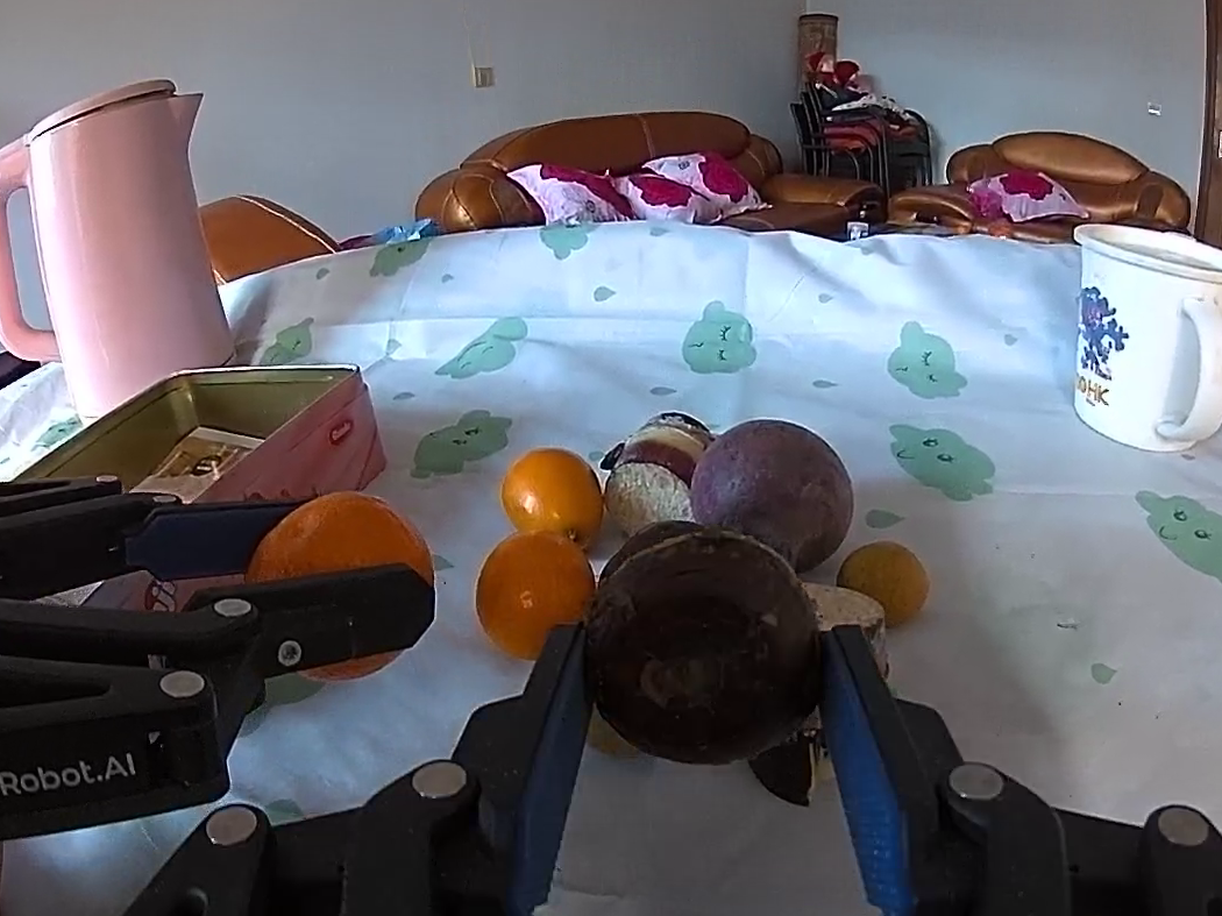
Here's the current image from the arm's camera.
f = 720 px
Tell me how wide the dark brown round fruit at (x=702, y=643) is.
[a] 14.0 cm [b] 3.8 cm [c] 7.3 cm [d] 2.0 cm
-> b
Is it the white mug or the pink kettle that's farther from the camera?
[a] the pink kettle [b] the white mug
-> a
